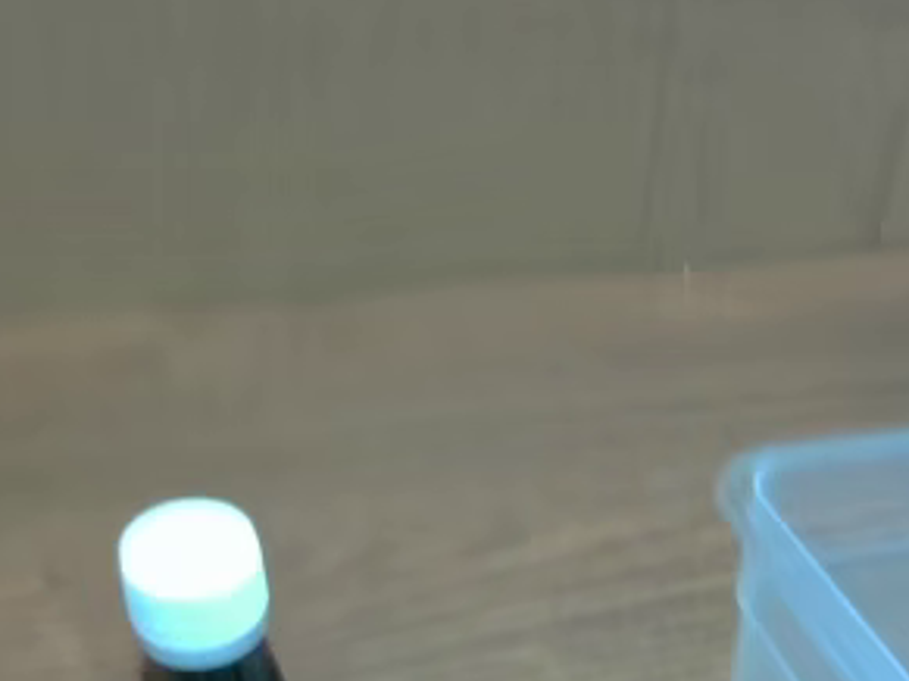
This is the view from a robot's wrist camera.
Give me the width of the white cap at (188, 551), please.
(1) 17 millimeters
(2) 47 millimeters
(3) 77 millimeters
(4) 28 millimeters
(4)
